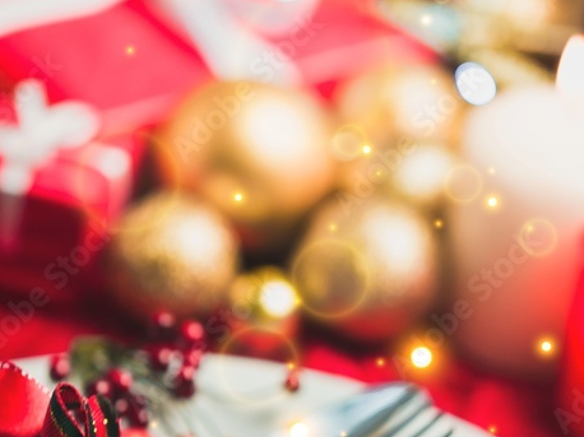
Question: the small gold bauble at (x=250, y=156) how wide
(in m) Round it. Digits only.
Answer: 0.07

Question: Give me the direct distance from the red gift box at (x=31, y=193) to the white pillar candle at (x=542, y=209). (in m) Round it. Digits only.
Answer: 0.19

